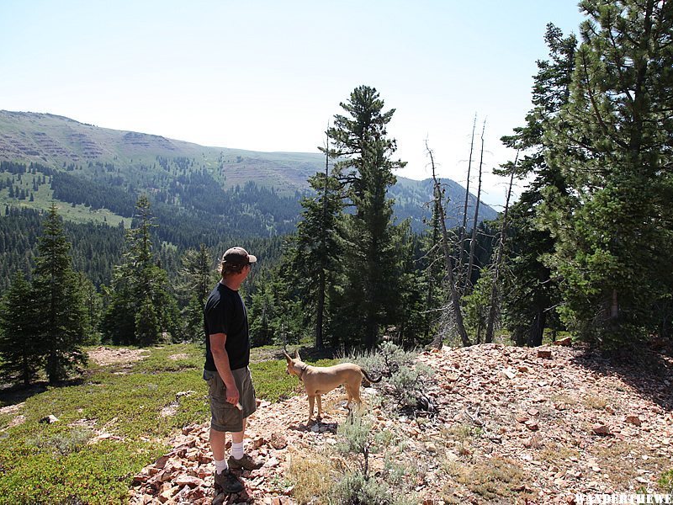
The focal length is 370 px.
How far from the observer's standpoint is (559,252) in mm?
10721

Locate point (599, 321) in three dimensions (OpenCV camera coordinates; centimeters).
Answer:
(705, 184, 964)

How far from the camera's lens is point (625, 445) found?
18.6ft

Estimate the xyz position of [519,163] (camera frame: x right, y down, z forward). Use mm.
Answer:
(7456, -3607, 14772)

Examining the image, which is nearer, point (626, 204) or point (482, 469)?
point (482, 469)

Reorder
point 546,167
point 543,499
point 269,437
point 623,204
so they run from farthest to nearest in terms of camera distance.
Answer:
point 546,167 → point 623,204 → point 269,437 → point 543,499

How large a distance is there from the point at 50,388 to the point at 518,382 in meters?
19.5

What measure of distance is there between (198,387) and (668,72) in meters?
15.9

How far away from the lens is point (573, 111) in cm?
1017

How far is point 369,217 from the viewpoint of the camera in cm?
1755

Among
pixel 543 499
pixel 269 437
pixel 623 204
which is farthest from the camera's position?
pixel 623 204

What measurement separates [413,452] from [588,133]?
986 cm

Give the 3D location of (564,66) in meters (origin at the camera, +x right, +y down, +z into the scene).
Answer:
(8.83, -7.19, 14.01)

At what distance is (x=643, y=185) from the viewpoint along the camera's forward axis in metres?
8.70

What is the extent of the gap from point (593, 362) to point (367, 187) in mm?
11933

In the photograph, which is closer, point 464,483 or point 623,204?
point 464,483

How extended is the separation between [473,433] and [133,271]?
36.9 m

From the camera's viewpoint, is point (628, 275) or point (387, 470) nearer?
point (387, 470)

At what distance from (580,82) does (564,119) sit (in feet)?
3.93

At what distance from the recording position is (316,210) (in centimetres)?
2085

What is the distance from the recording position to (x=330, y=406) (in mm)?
6973

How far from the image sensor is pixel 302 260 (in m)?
21.3

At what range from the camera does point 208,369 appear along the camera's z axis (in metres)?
4.22
